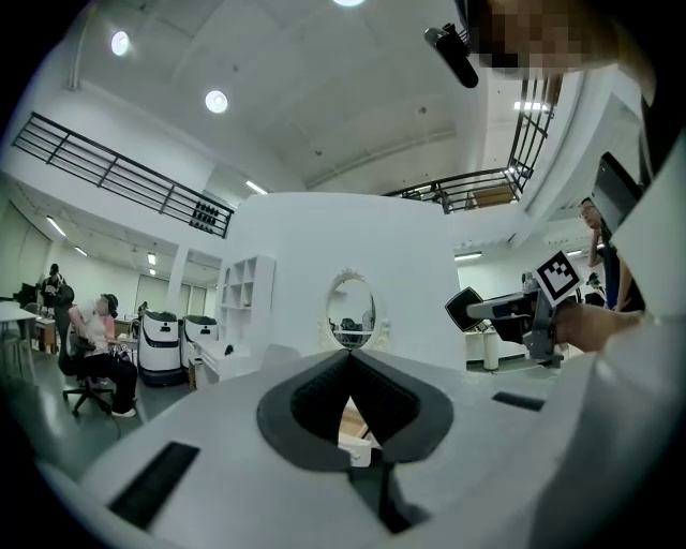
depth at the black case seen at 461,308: 0.25 m
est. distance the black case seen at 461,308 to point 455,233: 3.08 m
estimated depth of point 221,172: 3.61 m
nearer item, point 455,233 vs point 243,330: Point 243,330
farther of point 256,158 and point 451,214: Point 256,158
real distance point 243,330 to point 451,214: 4.03 m
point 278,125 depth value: 3.54 m
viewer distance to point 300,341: 1.48 m
